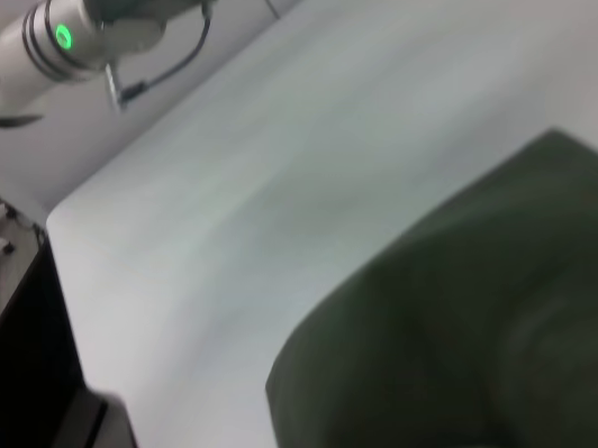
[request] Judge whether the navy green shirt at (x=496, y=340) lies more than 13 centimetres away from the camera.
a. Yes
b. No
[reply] a. Yes
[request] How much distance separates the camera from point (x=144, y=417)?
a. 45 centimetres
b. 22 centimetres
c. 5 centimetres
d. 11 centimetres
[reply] a. 45 centimetres
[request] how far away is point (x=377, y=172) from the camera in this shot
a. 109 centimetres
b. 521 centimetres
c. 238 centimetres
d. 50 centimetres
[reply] d. 50 centimetres
